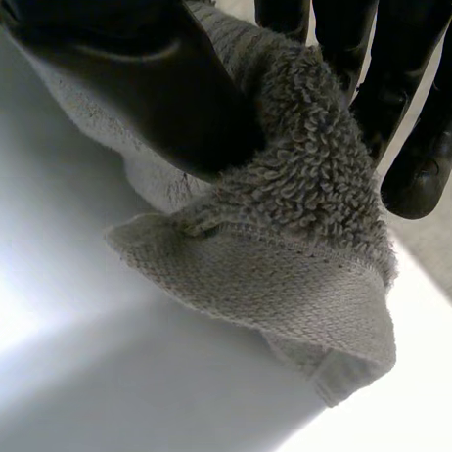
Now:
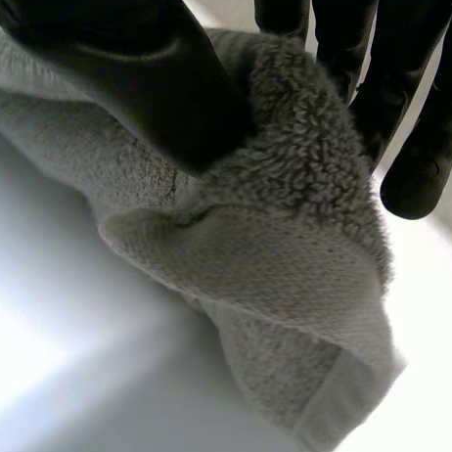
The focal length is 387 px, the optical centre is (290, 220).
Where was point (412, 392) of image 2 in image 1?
[359, 435]
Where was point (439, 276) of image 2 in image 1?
[403, 307]
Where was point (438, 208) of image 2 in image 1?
[410, 237]
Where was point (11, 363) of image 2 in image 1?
out of view
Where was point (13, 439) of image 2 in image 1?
out of view
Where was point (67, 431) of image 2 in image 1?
out of view
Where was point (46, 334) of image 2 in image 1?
out of view
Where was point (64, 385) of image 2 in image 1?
out of view
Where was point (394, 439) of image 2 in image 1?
out of view
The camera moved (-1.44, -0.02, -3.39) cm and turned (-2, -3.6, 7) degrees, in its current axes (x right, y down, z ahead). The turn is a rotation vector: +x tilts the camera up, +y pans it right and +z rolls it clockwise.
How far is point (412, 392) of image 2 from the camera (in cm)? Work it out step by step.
Same point in image 1: (359, 435)
Lens distortion: small
With the camera's turn undone = (359, 435) rotated by (2, 3.6, -7) degrees = (408, 409)
Disparity in y = 409 - 392 = 17 px
Pixels from centre = 409 - 220 = 189 px
Depth = (focal length × move down - pixels from centre × move ahead) / disparity = (387 × (-0.02) - 189 × (-3.39)) / 17 = (-7.74 - (-640.71)) / 17 = 632.97 / 17 = 37.2 cm
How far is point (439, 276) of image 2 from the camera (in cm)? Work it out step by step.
Same point in image 1: (403, 307)
Lens distortion: small
With the camera's turn undone = (403, 307) rotated by (2, 3.6, -7) degrees = (438, 279)
Disparity in y = 279 - 276 = 3 px, too small to triangulate
Depth ≈ 55.7 cm
